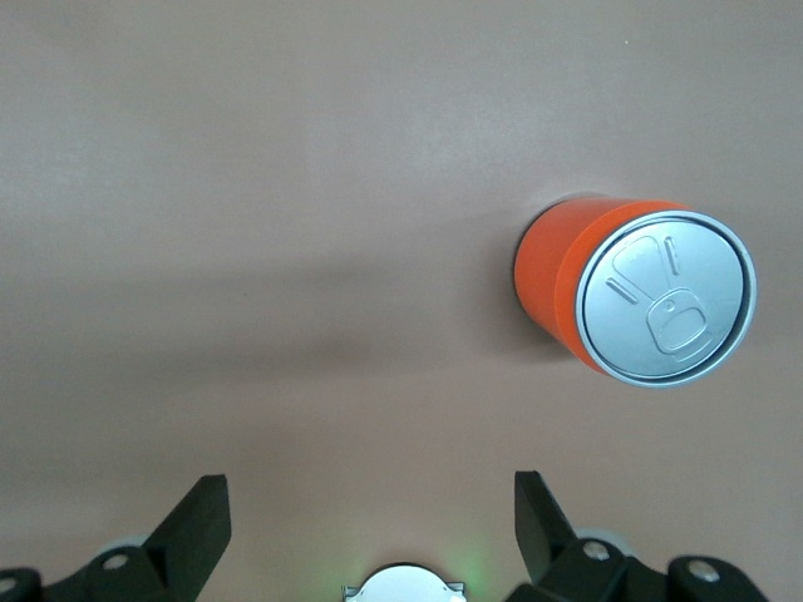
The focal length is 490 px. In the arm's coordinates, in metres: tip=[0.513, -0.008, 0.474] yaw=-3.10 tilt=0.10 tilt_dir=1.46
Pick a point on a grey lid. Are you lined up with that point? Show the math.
Grey lid: pixel (664, 299)
Going straight down, the gripper lands at: (398, 271)
Error right in the image ≈ 0.244 m
Error up in the image ≈ 0.003 m
Image right, in the arm's axes = (cos(yaw), sin(yaw)) = (cos(-3.10), sin(-3.10)) = (-0.999, -0.042)
Image up, in the arm's axes = (-sin(yaw), cos(yaw)) = (0.042, -0.999)
Move = error right · image right + error up · image up = 0.244 · (-0.999, -0.042) + 0.003 · (0.042, -0.999) = (-0.244, -0.013) m
Goal = tip + move = (0.513, -0.008) + (-0.244, -0.013) = (0.269, -0.021) m
Length of the move = √((-0.244)² + (-0.013)²) = 0.244 m
Lined up (within 0.02 m)? 0.244 ≥ 0.02, so no
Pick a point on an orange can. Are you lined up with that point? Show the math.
Orange can: pixel (551, 284)
Going straight down, the gripper lands at: (398, 271)
Error right in the image ≈ 0.157 m
Error up in the image ≈ 0.007 m (as if seen from straight overhead; perspective puts the point's pixel below the landing spot)
Image right, in the arm's axes = (cos(yaw), sin(yaw)) = (cos(-3.10), sin(-3.10)) = (-0.999, -0.042)
Image up, in the arm's axes = (-sin(yaw), cos(yaw)) = (0.042, -0.999)
Move = error right · image right + error up · image up = 0.157 · (-0.999, -0.042) + 0.007 · (0.042, -0.999) = (-0.157, -0.014) m
Goal = tip + move = (0.513, -0.008) + (-0.157, -0.014) = (0.356, -0.022) m
Length of the move = √((-0.157)² + (-0.014)²) = 0.158 m
Lined up (within 0.02 m)? 0.158 ≥ 0.02, so no
